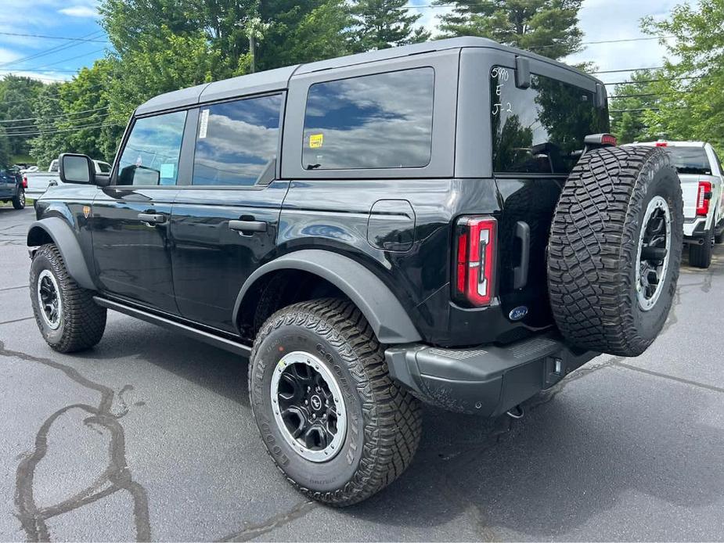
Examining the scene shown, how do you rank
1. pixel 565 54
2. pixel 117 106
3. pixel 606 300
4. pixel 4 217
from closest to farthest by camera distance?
pixel 606 300
pixel 4 217
pixel 117 106
pixel 565 54

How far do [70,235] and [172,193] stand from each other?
1332 mm

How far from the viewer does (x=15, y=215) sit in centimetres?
1811

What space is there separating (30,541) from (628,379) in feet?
12.6

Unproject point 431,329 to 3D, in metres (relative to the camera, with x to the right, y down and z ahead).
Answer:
(0.28, 0.23, 2.25)

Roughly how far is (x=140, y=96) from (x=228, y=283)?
21234 millimetres

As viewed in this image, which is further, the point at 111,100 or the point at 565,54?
the point at 565,54

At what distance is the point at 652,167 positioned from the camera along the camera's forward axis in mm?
2363

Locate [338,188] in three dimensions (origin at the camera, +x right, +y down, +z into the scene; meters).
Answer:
(-0.11, -0.38, 2.58)

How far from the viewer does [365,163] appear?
2547 millimetres

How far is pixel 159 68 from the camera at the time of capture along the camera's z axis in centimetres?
2014

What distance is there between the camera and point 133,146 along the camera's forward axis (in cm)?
404

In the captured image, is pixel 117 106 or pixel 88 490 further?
pixel 117 106

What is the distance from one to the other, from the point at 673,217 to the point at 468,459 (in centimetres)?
161

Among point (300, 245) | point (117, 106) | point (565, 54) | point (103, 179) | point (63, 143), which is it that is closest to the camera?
point (300, 245)

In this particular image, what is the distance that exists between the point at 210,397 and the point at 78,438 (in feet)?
2.80

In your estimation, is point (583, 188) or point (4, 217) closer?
point (583, 188)

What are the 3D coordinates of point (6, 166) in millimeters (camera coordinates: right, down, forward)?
(-39815, -11795, 62844)

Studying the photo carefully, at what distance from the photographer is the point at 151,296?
12.0 feet

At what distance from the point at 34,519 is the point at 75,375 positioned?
6.11ft

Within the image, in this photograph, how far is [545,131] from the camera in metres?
2.67

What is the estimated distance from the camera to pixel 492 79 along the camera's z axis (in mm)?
2328

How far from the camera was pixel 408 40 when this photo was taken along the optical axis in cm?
3731
